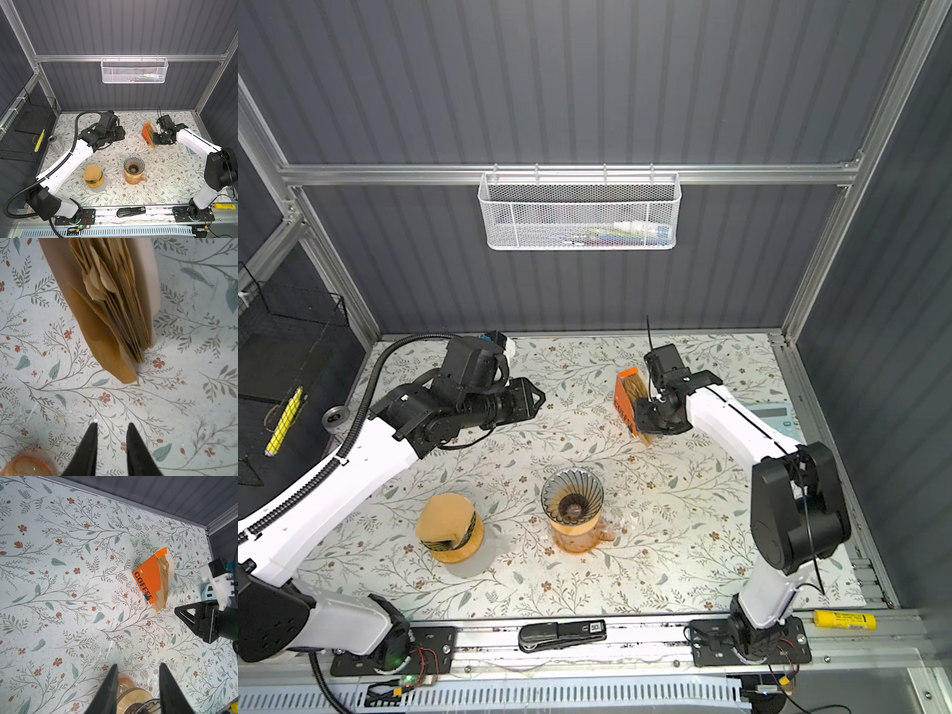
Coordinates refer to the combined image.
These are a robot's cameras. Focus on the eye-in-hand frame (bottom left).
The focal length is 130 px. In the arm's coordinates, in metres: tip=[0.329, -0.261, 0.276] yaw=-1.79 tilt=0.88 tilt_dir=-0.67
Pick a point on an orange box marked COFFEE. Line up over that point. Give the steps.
Orange box marked COFFEE: pixel (149, 578)
Where the gripper would land: (85, 649)
Offset right in the picture ≈ 0.140 m
Offset up in the picture ≈ 0.172 m
Picture right, in the arm's axes = (cos(yaw), sin(yaw)) = (cos(-1.79), sin(-1.79)) = (-0.217, -0.976)
Picture up, in the arm's axes = (-sin(yaw), cos(yaw)) = (0.976, -0.217)
Move = offset right × picture right + offset up × picture up = 0.140 × (-0.217, -0.976) + 0.172 × (0.976, -0.217) = (0.137, -0.174) m
New position = tip + move = (0.329, -0.261) + (0.137, -0.174) = (0.466, -0.435) m
Distance to move = √(0.137² + (-0.174)²) = 0.221 m
Lined up already (within 0.02 m)? 0.221 ≥ 0.02, so no
